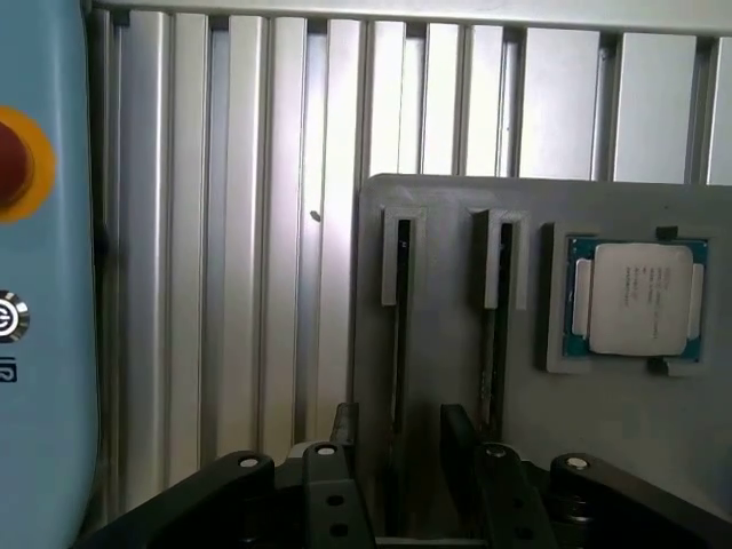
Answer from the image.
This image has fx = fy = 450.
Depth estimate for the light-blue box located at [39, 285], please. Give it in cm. 14.8 centimetres.
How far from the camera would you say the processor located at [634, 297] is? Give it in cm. 16.8 centimetres.
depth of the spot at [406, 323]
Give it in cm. 16.5 centimetres.
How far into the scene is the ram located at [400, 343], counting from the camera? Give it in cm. 18.3 centimetres.
